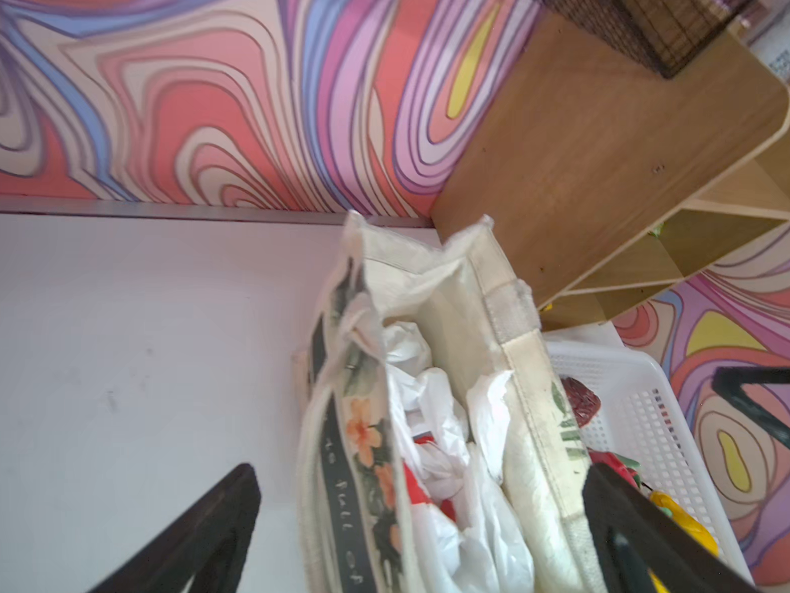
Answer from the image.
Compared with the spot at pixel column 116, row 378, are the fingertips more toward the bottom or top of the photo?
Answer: The fingertips are nearer the bottom of the photo than the spot at pixel column 116, row 378.
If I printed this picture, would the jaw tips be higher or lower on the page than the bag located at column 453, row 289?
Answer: The jaw tips are lower in the picture.
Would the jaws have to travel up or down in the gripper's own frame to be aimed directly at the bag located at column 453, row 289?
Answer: It's down in the gripper's frame.
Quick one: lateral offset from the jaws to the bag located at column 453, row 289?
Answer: My estimate is 31 mm to the right.
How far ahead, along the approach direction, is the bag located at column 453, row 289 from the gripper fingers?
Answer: About 196 mm, forward only.
